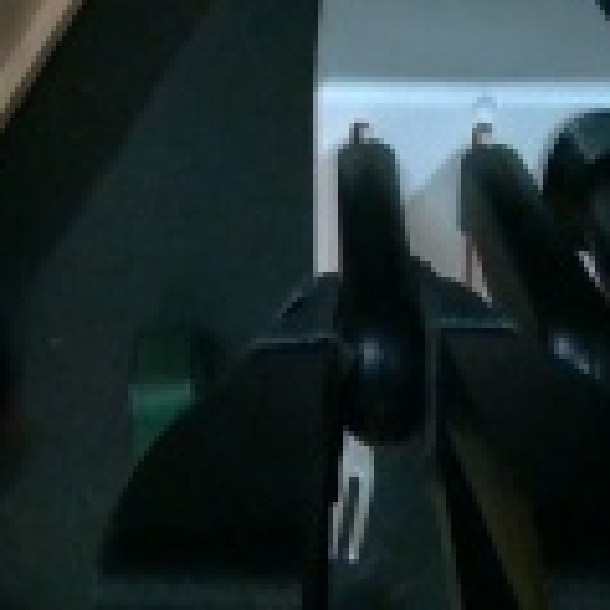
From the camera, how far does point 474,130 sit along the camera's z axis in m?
0.182

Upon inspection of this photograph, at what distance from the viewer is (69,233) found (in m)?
0.328

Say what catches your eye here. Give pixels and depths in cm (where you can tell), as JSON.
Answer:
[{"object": "outermost handle", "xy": [366, 202]}, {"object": "white knife block", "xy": [474, 12], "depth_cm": 21.6}]

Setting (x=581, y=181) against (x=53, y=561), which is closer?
(x=581, y=181)

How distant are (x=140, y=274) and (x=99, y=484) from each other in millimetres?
64

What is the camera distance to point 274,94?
323 mm

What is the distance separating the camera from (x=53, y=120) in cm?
32.9

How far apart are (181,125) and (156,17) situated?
0.036 meters

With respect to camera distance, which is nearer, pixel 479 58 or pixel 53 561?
pixel 479 58

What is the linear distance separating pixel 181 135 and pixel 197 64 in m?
0.023

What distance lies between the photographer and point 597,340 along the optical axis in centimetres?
13.6

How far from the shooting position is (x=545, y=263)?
14.7 centimetres

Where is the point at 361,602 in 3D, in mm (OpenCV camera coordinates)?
(22, 85, 315)

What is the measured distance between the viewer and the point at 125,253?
325 mm

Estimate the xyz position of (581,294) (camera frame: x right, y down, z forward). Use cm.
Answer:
(4.8, -0.1, 14.1)

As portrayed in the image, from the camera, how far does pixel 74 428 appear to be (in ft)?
1.067

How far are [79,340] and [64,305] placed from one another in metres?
0.013
